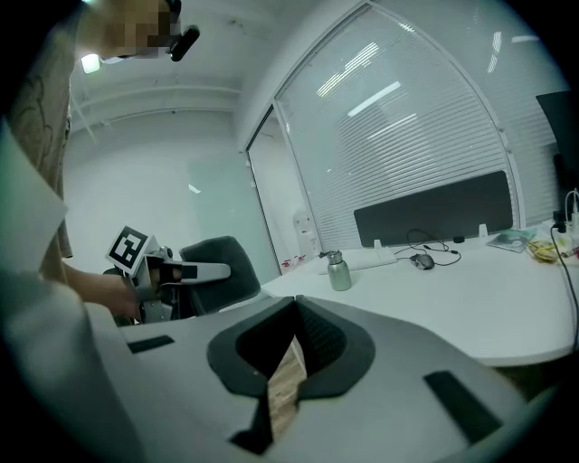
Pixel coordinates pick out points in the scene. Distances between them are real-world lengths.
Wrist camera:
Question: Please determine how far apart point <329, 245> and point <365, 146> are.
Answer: about 28.5 inches

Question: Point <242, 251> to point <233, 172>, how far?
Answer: about 75.7 inches

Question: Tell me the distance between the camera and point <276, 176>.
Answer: about 94.8 inches

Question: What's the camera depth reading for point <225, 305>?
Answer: about 7.5 inches

